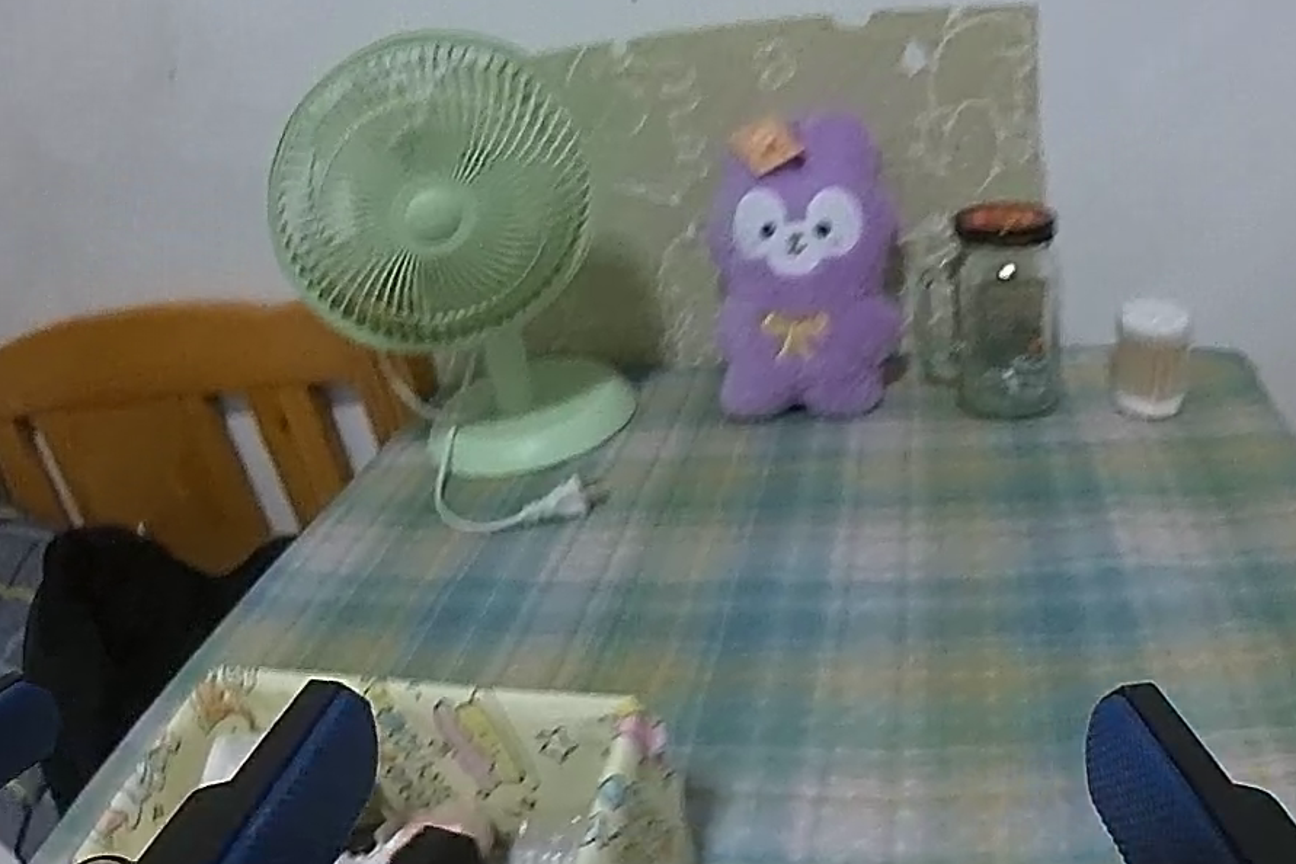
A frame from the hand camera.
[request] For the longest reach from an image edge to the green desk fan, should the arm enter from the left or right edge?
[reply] Right.
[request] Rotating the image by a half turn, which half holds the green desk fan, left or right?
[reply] Right.
